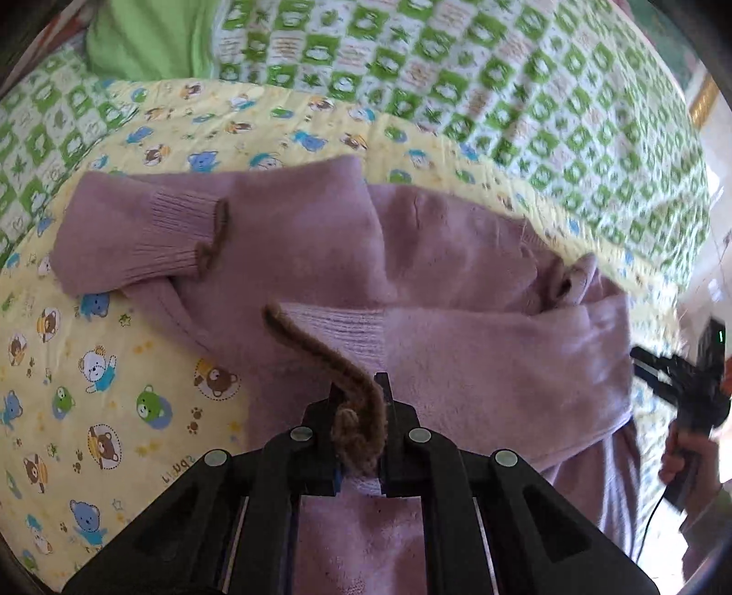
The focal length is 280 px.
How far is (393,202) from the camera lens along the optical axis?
9.39 inches

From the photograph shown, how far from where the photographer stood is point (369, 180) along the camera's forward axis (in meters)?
0.257

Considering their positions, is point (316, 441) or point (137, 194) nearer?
point (316, 441)

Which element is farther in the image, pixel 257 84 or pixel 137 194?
pixel 257 84

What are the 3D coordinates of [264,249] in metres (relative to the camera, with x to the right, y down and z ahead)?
(-0.067, -0.041, 0.186)

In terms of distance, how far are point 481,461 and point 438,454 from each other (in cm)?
1.6

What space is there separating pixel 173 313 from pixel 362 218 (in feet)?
0.500

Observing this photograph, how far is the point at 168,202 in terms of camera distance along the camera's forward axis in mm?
178

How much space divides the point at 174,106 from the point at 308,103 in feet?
0.590

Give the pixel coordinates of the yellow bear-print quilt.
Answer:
(114, 375)

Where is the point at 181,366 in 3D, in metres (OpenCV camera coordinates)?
(-0.131, 0.043, 0.174)

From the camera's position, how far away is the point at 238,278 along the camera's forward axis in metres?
0.185

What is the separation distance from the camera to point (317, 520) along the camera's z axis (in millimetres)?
110

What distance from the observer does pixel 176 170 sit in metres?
0.217

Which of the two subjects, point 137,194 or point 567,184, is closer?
point 137,194

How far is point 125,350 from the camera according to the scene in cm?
16.0

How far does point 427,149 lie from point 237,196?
0.232 metres

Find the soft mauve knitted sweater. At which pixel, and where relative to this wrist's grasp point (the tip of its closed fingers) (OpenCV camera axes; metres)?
(456,292), offset (0.081, -0.048, 0.097)

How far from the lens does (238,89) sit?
0.850 feet
